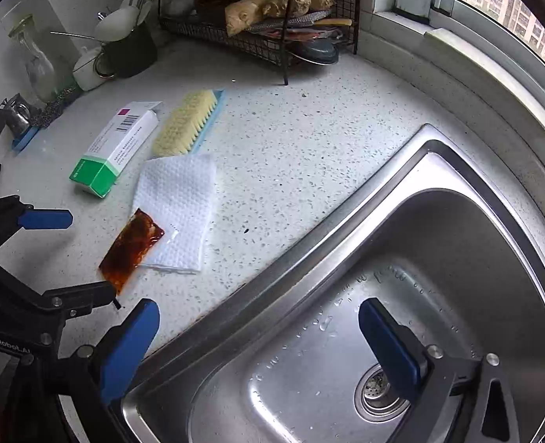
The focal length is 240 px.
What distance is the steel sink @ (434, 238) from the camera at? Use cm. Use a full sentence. The camera sees the steel sink @ (434, 238) at a depth of 25.6cm.
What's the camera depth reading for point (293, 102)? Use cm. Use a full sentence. From where the picture was taken, point (293, 102) is about 24.7cm away.
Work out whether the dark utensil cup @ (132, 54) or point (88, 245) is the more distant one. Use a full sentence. Out of the dark utensil cup @ (132, 54) and point (88, 245), the one further from the camera is the dark utensil cup @ (132, 54).
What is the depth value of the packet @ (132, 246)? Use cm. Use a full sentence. Seen from the camera, the packet @ (132, 246) lies at a depth of 17.9cm.
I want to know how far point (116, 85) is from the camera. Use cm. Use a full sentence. By my estimate, point (116, 85) is 32.4cm from the camera.
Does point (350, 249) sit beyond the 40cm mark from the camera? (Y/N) N
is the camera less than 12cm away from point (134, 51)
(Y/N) N
